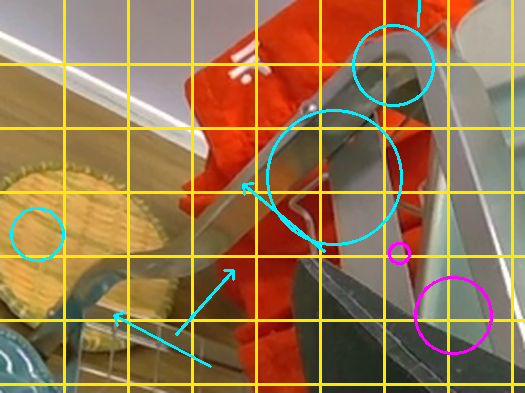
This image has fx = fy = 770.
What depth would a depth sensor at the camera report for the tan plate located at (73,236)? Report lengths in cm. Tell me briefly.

Approximately 64.8 cm.

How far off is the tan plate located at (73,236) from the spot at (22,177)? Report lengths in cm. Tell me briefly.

Around 6.7 cm, point to point.

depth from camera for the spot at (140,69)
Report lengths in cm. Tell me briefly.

Its depth is about 78.9 cm.

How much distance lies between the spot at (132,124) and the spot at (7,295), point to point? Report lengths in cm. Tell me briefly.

approx 27.9 cm

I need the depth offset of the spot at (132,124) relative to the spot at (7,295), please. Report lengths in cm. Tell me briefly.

Around 22.8 cm deeper.

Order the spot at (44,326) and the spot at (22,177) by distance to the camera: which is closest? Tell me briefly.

That's the spot at (44,326).

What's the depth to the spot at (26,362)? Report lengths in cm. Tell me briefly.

It's about 53.8 cm away.

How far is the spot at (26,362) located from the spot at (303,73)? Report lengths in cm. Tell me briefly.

It comes to 28.5 cm.

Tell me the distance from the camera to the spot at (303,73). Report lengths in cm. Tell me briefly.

I'd say 54.8 cm.

